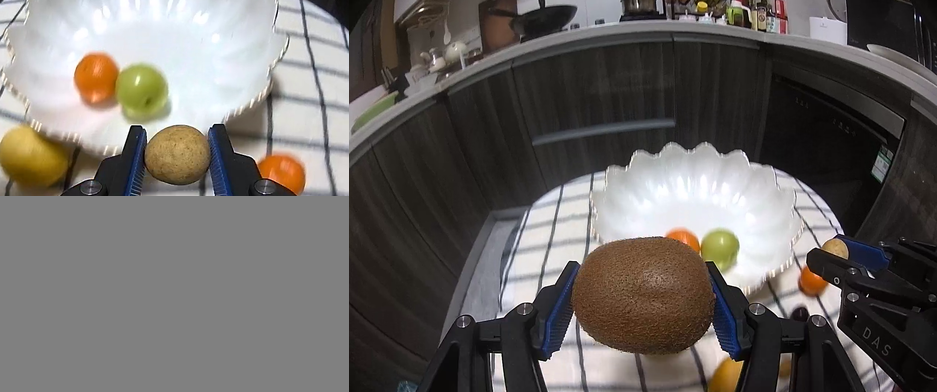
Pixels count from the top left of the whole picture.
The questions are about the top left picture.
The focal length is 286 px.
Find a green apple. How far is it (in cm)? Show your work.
Pixel: (142, 89)
Edge pixels: (115, 92), (168, 92)
Apparent span = 168 - 115 = 53 px
Physical span ≈ 4.7 cm
Depth = focal length * physical span / apparent span = 286 * 4.7 / 53 = 25.4 cm
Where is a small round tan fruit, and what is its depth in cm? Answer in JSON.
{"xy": [177, 154], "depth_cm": 10.4}
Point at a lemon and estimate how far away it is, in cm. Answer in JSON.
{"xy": [30, 156], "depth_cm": 19.3}
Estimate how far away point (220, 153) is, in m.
0.096
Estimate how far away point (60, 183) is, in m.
0.225
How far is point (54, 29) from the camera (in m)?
0.322
